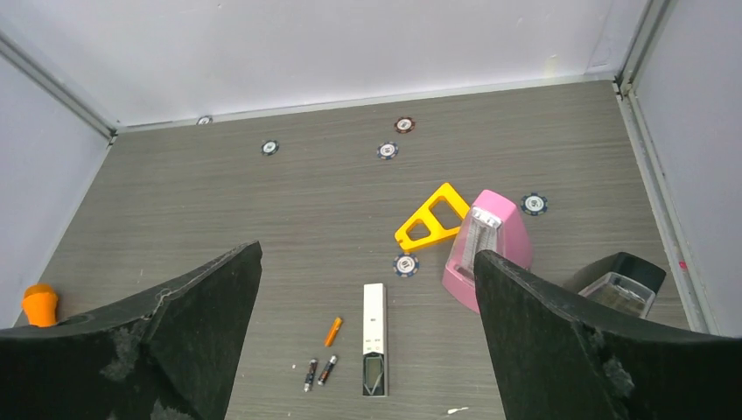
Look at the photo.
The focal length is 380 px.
> How far forward is the orange battery at pixel x=332, y=332, measured from the fingertips along where the gripper points? In cm, please.
13.3
> How far ahead along the tool axis is the white remote at pixel x=374, y=337 from the TCP? In cm, please.
11.5
> If I wanted my jaws lined up with the orange battery at pixel x=332, y=332, how far would I slide sideways? In cm, please.
5.6 left
